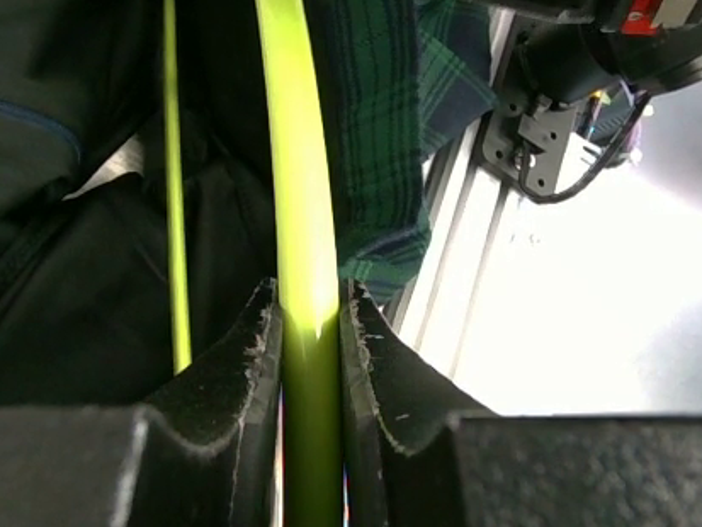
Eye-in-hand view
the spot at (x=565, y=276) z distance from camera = 0.48 meters
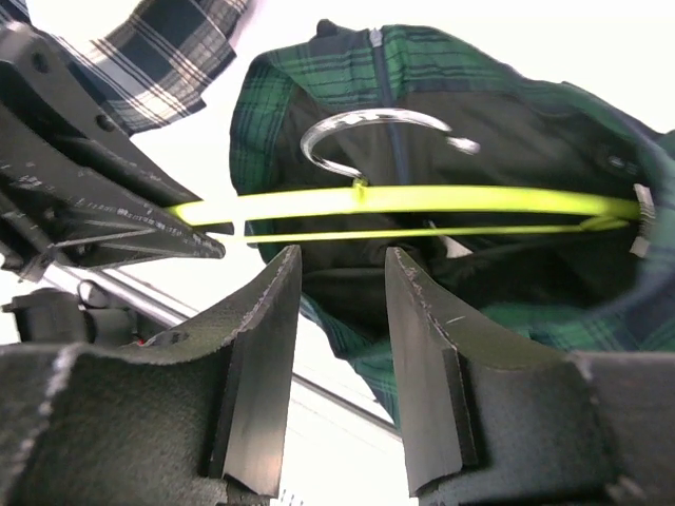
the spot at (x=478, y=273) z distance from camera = 0.31 meters
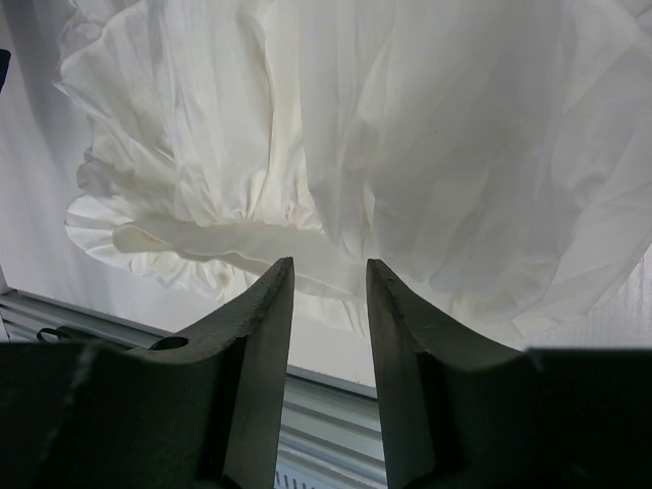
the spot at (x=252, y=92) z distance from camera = 0.25 meters
